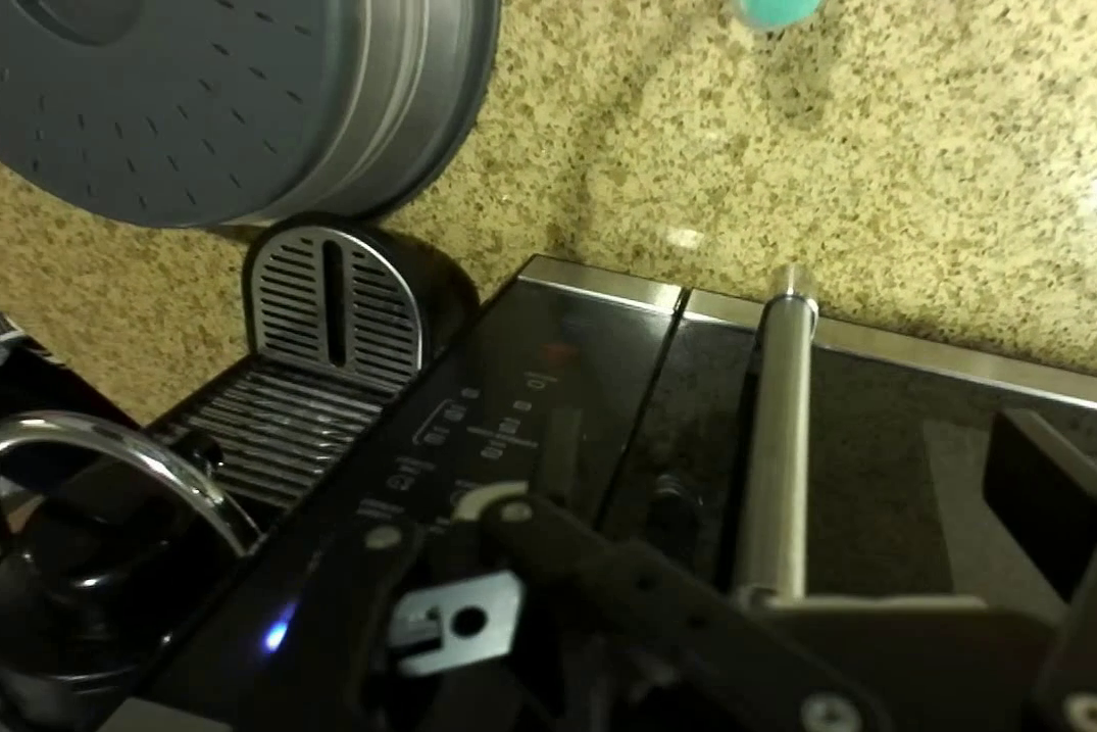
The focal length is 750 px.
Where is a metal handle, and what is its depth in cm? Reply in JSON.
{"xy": [775, 508], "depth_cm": 17.7}
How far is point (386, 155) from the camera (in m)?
0.33
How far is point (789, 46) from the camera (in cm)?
31.0
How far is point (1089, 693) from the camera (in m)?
0.07
